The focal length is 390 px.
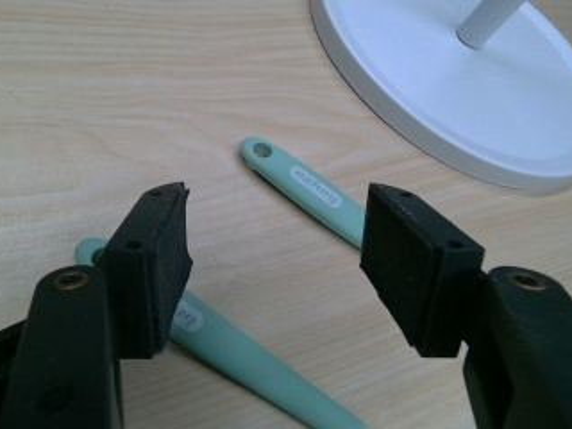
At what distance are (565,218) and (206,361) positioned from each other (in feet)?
0.69

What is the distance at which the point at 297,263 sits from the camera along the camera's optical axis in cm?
14.8

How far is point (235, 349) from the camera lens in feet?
0.39

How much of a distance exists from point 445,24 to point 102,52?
21.1 centimetres

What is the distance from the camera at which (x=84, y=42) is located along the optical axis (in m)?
0.16

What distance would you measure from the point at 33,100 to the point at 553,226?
0.25 metres

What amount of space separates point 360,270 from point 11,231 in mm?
124

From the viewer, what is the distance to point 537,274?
0.253 ft

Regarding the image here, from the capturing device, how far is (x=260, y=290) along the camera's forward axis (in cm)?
13.8

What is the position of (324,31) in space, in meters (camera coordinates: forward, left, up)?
(0.214, -0.020, 0.100)

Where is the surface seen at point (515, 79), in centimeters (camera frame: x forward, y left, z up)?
(25.6, -14.3, 8.5)

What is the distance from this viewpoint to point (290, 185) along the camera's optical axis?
0.509 ft

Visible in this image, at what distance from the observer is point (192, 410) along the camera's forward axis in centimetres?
11.2

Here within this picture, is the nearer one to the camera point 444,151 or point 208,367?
point 208,367

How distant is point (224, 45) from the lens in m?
0.19

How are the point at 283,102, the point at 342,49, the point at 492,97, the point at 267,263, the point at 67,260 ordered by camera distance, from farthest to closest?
1. the point at 492,97
2. the point at 342,49
3. the point at 283,102
4. the point at 267,263
5. the point at 67,260

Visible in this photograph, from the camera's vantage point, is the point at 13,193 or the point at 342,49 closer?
the point at 13,193

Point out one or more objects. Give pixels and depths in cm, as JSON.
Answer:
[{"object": "brush", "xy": [249, 356], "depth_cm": 12.1}]
